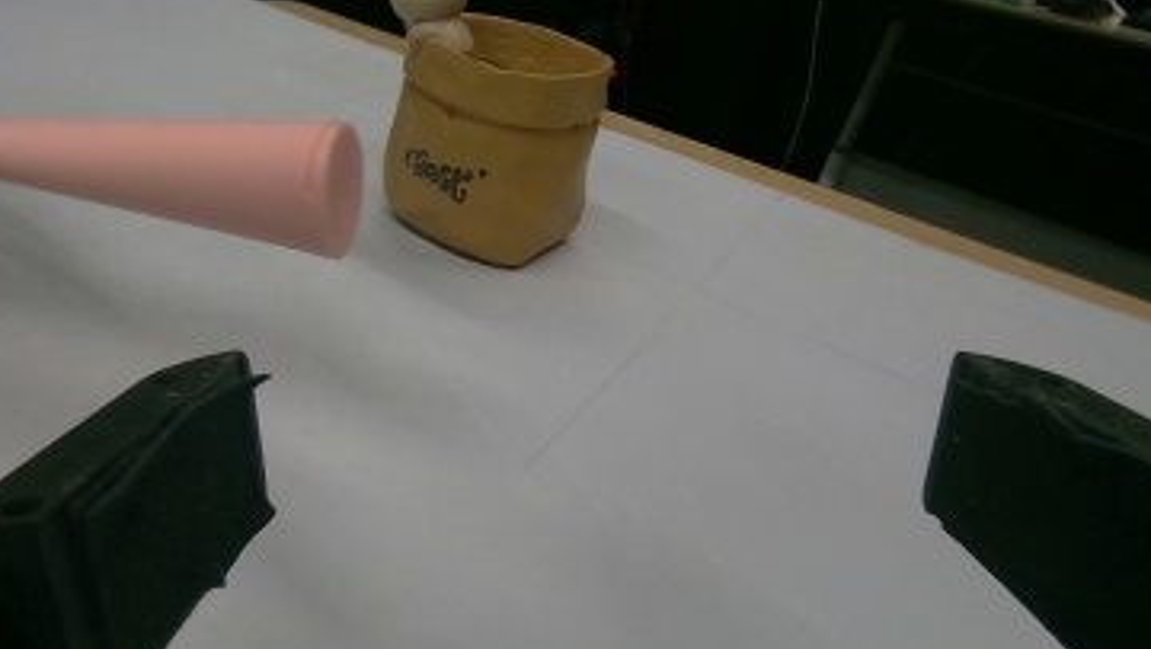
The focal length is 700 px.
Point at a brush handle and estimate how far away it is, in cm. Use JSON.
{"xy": [164, 174], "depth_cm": 15.2}
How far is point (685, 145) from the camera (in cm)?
51.0
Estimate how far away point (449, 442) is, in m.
0.194
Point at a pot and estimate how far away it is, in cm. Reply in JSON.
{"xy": [500, 132], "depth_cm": 24.3}
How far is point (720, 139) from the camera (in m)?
1.641
